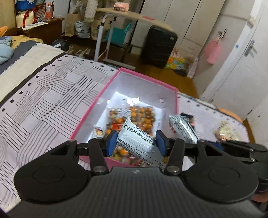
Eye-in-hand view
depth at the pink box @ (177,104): 34.3 centimeters.
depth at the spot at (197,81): 155.7 centimeters.
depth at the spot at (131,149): 13.5 centimeters.
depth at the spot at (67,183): 4.4 centimeters.
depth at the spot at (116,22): 144.0 centimeters.
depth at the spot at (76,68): 48.7 centimeters.
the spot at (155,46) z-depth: 140.9 centimeters.
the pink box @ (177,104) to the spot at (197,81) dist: 144.9 centimeters.
